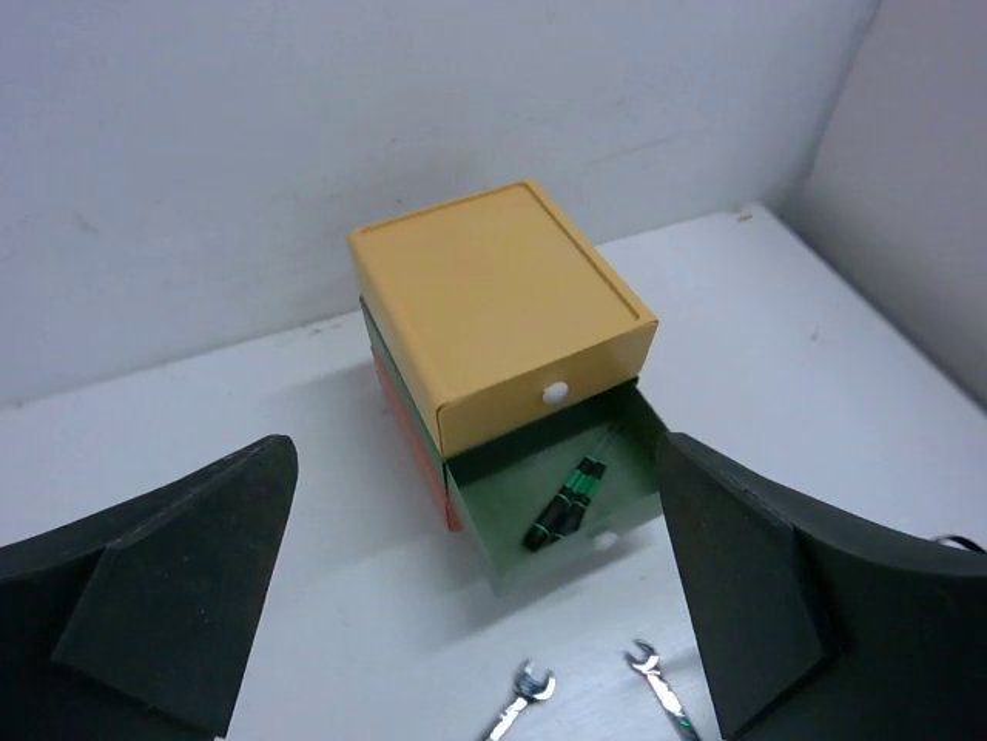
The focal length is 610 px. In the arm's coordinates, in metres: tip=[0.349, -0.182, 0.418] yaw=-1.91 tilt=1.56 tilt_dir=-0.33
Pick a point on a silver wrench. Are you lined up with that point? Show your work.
Silver wrench: at (529, 690)
Spot straight below the gripper: (474, 730)
Offset right in the image ≈ 0.045 m
Offset up in the image ≈ 0.029 m
Image right, in the arm's axes = (cos(yaw), sin(yaw)) = (cos(-1.91), sin(-1.91)) = (-0.333, -0.943)
Image up, in the arm's axes = (-sin(yaw), cos(yaw)) = (0.943, -0.333)
Move = offset right · image right + offset up · image up = 0.045 · (-0.333, -0.943) + 0.029 · (0.943, -0.333) = (0.012, -0.052) m
Target = tip + move = (0.349, -0.182) + (0.012, -0.052) = (0.361, -0.234) m
Distance to move = √(0.012² + (-0.052)²) = 0.053 m
Lined up (within 0.02 m)? 0.053 ≥ 0.02, so no
